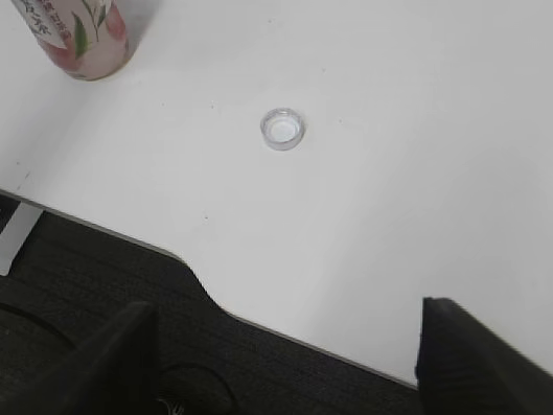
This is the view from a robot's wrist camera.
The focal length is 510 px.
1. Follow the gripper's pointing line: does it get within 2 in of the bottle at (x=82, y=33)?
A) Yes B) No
B
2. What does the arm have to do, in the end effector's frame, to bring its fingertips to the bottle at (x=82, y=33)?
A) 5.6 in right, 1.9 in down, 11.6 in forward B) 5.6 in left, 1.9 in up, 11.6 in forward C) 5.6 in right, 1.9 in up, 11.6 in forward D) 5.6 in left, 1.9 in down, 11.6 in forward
B
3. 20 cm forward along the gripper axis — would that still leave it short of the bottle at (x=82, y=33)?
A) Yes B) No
A
